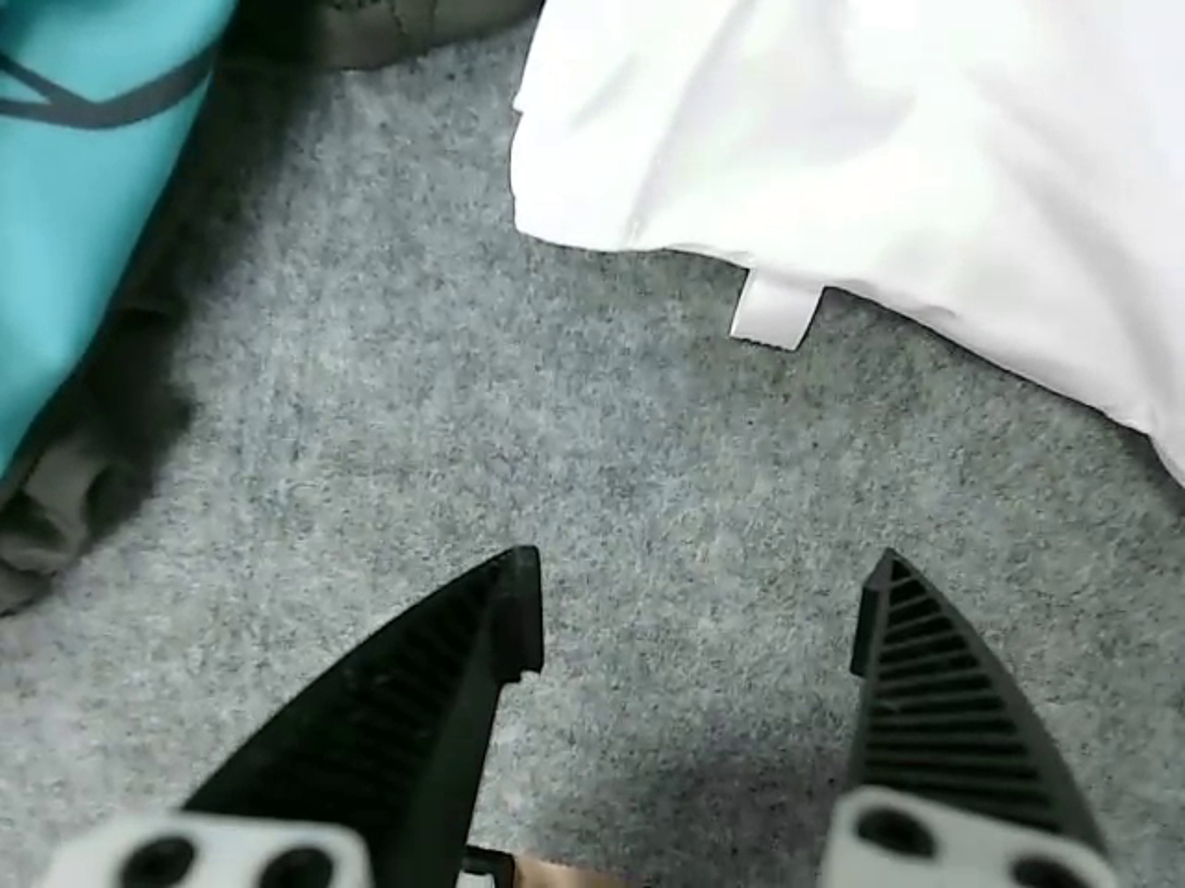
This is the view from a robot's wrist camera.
> Tell me the distance between the camera and the small tag. In cm, please.
17.1 cm.
> Quick check: width of the small tag? In cm, please.
1.5 cm.
> Estimate the distance from the camera to the teal shirt. In cm, please.
13.3 cm.
